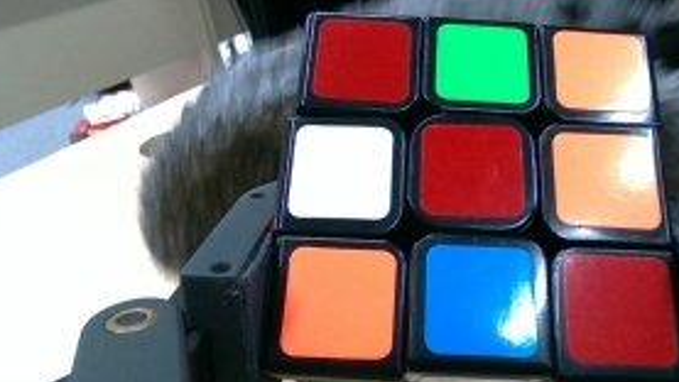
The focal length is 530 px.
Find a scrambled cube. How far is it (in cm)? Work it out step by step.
Position in the image: (476, 194)
Edge pixels: (281, 196), (665, 217)
Size in the image = sqrt((665 - 281)^2 + (217 - 196)^2) = 385 px
Actual size: about 6.3 cm
Distance from the camera = focal length * actual size / size in the image = 530 * 6.3 / 385 = 8.7 cm
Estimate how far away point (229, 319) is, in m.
0.073
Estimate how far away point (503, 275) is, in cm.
8.2
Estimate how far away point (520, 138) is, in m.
0.091
